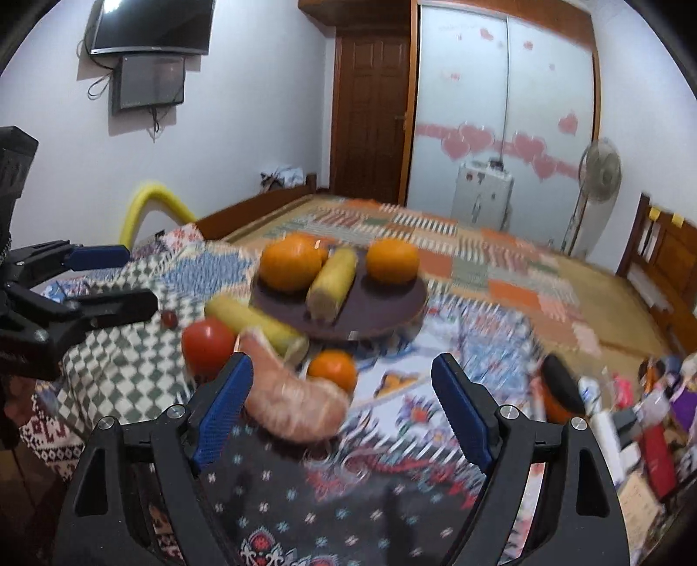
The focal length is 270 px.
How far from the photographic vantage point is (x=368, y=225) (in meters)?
1.067

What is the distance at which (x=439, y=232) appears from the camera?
105.9cm

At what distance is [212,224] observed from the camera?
0.828 m

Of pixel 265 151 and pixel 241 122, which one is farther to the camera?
pixel 265 151

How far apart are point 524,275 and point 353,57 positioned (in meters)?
2.712

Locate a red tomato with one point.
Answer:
(207, 343)

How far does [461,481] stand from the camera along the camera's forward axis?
13.2 centimetres

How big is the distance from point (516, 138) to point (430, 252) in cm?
150.6

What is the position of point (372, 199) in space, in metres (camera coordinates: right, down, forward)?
(0.342, -0.962, 2.782)

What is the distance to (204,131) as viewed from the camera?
1243 mm

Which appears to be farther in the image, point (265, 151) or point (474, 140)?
point (265, 151)

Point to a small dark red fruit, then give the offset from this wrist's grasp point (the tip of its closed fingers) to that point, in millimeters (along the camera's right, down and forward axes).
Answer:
(169, 319), offset (-182, -4, 114)

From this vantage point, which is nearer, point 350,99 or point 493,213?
point 493,213

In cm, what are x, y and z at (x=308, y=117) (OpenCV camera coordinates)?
(-31.2, -166.1, 222.4)

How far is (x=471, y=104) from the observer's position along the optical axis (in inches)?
57.96

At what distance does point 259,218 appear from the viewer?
1073 millimetres

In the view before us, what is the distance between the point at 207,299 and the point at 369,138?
8.857ft

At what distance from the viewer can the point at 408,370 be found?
0.222 meters

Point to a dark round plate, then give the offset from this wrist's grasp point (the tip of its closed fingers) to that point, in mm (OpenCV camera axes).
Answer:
(383,300), offset (46, -24, 162)

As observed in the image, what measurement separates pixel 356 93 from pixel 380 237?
2.229 meters
